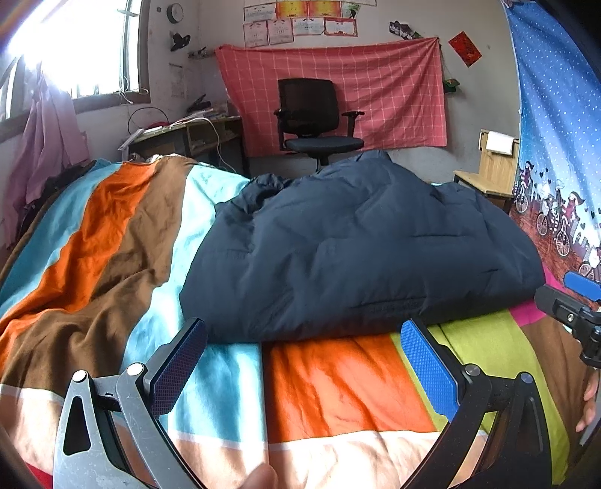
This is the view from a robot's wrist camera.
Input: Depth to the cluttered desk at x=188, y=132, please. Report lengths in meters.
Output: 0.790 m
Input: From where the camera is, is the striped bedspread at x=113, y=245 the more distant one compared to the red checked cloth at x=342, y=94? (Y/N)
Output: N
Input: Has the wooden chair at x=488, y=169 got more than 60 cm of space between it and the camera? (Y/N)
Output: Y
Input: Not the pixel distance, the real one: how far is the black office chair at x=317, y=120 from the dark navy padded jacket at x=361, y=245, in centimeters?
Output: 161.3 cm
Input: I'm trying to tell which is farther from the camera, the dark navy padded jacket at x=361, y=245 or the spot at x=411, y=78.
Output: the spot at x=411, y=78
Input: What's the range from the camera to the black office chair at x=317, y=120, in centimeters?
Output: 150.3 cm
